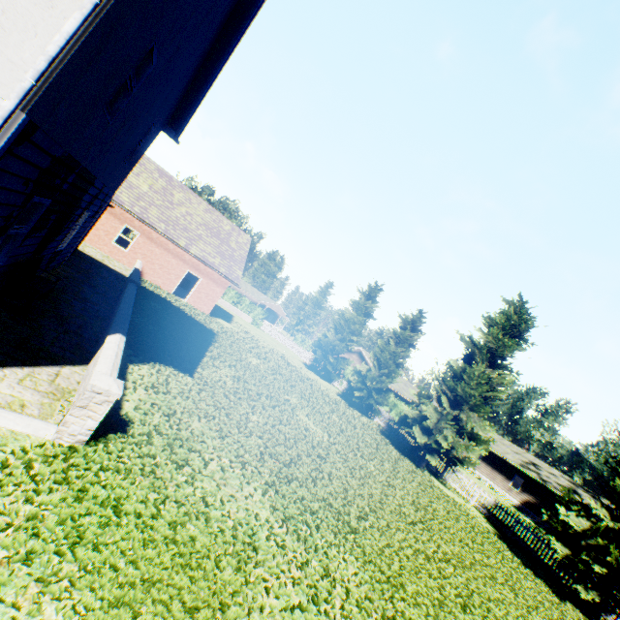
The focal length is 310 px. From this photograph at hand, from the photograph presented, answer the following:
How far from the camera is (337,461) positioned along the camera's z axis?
36.6ft

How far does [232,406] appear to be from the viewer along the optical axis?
32.6 feet

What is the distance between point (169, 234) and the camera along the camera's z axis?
2216 centimetres

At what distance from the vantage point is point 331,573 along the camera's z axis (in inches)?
219

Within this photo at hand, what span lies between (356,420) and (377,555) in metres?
15.2

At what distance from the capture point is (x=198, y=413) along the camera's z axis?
787 cm

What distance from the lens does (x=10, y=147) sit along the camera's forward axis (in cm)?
368

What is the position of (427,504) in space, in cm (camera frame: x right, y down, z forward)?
(511, 842, 1345)

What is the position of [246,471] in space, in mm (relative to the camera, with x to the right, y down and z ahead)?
(-1418, 3604, 6926)

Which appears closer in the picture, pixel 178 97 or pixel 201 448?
pixel 201 448

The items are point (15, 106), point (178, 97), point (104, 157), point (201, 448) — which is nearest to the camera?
point (15, 106)

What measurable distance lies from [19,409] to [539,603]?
16382 mm

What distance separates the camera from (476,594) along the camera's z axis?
822cm

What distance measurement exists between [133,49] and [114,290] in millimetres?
11038

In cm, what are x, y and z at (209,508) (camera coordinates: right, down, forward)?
(-166, 327, 512)

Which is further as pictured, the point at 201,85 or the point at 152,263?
the point at 152,263

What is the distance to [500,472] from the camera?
3809cm

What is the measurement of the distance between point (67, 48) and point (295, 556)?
7.83 m

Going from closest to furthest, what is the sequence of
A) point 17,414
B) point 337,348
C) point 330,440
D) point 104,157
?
point 17,414 < point 104,157 < point 330,440 < point 337,348

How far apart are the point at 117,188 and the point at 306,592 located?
45.0ft

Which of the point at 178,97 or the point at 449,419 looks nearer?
the point at 178,97

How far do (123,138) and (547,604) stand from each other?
20589 millimetres

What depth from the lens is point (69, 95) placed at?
13.5 ft
